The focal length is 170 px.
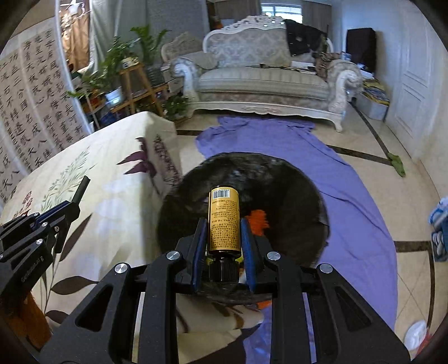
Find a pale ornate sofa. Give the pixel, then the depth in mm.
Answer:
(263, 81), 1308 mm

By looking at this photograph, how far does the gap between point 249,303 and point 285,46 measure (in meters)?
2.229

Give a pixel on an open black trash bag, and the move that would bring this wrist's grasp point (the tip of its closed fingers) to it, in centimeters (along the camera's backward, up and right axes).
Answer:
(280,182), offset (-19.0, 3.4, 10.5)

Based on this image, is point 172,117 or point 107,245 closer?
point 107,245

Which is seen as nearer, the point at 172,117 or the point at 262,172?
the point at 262,172

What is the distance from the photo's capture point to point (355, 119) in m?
1.593

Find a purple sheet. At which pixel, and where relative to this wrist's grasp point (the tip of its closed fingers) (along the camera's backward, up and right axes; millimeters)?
[350,173], offset (-850, 85, 875)

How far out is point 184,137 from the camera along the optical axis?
150.9 cm

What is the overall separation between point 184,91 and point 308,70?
126.8 centimetres

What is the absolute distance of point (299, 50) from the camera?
55.80 inches

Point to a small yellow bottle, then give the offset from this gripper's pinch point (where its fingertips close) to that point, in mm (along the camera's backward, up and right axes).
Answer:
[224, 219], offset (15, 11, -1)

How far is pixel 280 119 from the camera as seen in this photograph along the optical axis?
1.524 meters

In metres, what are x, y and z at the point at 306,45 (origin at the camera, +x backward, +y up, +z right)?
(-1.328, 1.525, 0.928)

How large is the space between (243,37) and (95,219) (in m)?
2.292

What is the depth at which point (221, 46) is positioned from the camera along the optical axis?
1.677 metres

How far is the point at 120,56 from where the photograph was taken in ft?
3.189

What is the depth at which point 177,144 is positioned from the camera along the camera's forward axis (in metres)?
0.581

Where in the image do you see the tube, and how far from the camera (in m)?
[81,188], 0.137 m

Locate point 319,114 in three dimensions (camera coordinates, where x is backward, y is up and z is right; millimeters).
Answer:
(-1347, 625, 887)

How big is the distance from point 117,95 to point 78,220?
4.462 ft

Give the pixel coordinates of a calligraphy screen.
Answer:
(30,111)

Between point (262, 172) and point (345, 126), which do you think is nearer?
point (262, 172)

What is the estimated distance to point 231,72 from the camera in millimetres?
1399
